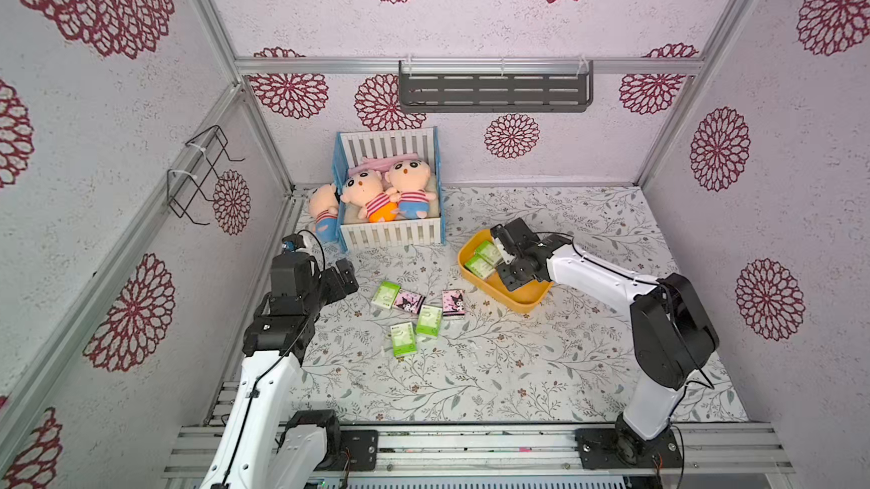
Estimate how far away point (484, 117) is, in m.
1.102
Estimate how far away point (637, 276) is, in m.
0.539
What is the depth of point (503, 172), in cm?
126.4
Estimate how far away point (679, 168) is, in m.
1.098
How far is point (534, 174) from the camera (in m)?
1.275
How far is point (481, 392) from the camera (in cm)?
83.4
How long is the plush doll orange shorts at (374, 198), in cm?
17.1
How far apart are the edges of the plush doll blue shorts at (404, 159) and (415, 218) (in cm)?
16.9
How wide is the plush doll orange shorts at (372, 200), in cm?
11.0
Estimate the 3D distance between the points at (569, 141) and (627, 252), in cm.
38.0
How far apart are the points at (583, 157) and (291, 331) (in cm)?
102.5
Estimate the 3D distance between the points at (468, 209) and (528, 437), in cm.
64.1
